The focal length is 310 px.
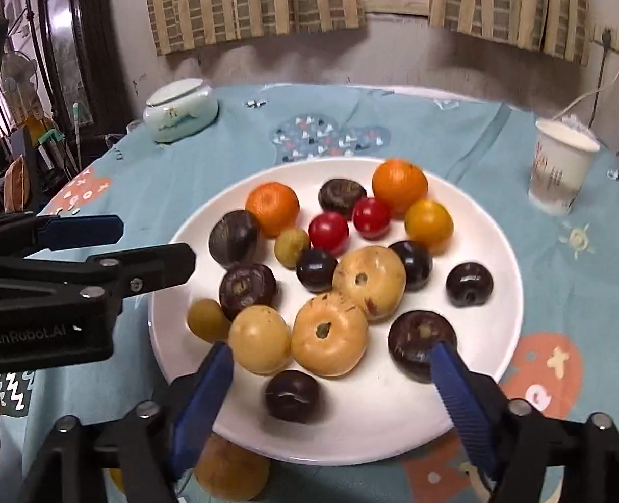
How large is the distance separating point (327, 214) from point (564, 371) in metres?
0.21

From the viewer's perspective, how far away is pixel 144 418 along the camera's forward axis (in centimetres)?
6.7

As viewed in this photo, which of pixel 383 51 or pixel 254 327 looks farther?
pixel 383 51

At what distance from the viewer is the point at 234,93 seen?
57.6cm

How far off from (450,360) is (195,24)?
1278 mm

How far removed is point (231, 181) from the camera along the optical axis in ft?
1.13

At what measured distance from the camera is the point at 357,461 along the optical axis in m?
0.12

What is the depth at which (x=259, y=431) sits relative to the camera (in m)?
0.14

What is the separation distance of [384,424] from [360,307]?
0.07 metres

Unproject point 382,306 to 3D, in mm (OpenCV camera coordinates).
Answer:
(42, 32, 176)

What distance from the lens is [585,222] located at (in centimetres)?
22.2

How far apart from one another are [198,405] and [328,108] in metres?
0.47

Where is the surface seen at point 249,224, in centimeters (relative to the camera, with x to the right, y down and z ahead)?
(-4.4, -2.0, 22.6)

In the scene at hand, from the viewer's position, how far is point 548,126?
0.736 ft

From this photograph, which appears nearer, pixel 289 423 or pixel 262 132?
pixel 289 423

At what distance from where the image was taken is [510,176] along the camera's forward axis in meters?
0.30

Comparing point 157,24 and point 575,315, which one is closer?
point 575,315
